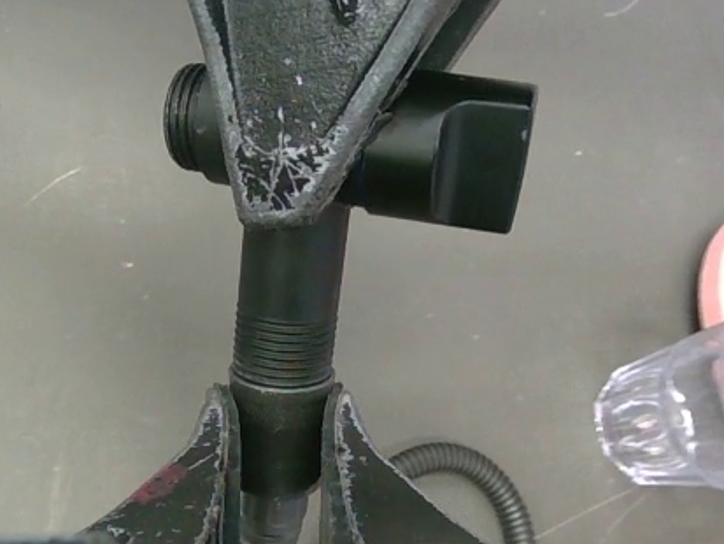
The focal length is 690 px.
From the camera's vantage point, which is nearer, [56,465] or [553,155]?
[56,465]

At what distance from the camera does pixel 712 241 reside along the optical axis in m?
0.444

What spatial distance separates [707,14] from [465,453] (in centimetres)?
41.5

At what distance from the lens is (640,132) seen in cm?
47.6

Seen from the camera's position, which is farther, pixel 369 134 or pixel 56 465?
pixel 56 465

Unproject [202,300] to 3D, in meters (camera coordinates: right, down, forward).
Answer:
(-0.074, 0.014, 0.315)

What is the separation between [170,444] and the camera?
0.286m

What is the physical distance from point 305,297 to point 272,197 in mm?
24

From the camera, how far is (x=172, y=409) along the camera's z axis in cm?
29.2

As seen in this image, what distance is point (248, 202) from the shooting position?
0.115 meters

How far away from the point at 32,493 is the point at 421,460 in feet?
0.570

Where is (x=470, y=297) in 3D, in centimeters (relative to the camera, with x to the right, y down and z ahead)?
(5.8, 1.4, 37.5)

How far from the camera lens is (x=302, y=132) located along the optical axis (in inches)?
4.28

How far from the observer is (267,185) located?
0.113 metres

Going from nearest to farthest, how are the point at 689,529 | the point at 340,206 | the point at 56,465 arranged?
the point at 340,206, the point at 56,465, the point at 689,529

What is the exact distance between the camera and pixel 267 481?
0.436ft

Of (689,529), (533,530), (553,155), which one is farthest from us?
(553,155)

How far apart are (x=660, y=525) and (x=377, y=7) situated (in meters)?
0.359

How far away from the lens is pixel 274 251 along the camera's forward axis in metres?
0.126

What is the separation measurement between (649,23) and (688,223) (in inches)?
6.26

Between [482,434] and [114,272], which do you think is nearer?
[114,272]

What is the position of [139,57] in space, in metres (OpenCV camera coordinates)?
(-0.113, -0.109, 0.347)

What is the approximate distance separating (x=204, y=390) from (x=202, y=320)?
0.033 m
